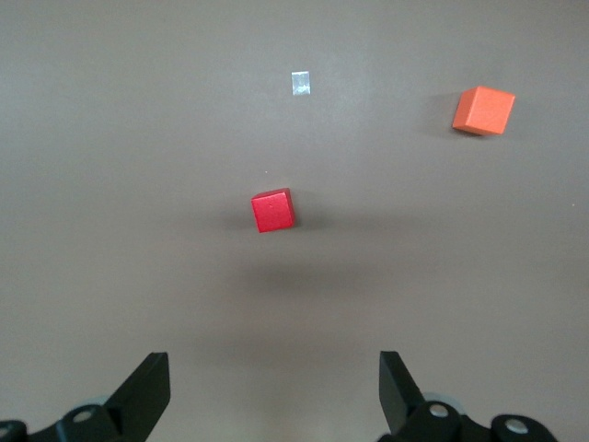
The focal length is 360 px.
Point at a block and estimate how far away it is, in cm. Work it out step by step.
Location: (483, 110)
Edge pixels: (458, 104), (508, 117)
Apparent size = √((508 − 458)² + (117 − 104)²) = 52 px
Actual size ≈ 6.3 cm
Distance from the camera = focal length × actual size ÷ apparent size = 360 × 6.3 ÷ 52 = 43.6 cm
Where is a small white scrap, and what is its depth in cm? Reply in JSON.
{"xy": [301, 85], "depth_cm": 48.9}
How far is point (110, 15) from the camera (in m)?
0.48
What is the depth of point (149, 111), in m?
0.51
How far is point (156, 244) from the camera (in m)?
0.55
